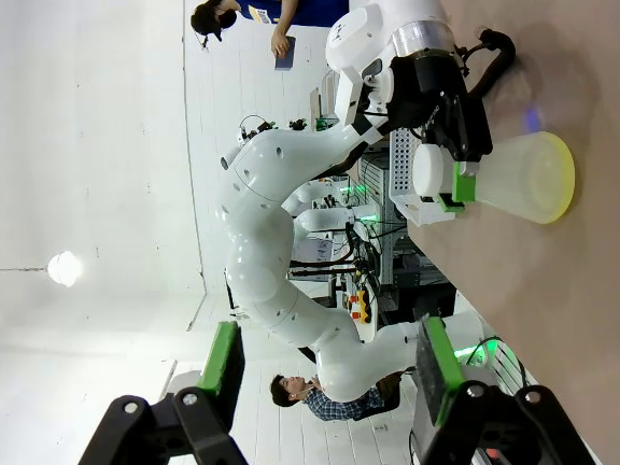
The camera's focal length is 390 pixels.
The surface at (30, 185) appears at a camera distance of 3.62 metres.
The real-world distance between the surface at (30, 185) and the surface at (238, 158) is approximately 4.32 metres.
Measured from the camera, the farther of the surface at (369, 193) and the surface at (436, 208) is the surface at (369, 193).
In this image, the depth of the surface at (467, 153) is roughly 0.32 metres.
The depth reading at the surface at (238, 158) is 0.60 metres.
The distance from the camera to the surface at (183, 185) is 3.99 metres.
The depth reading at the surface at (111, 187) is 3.85 metres.
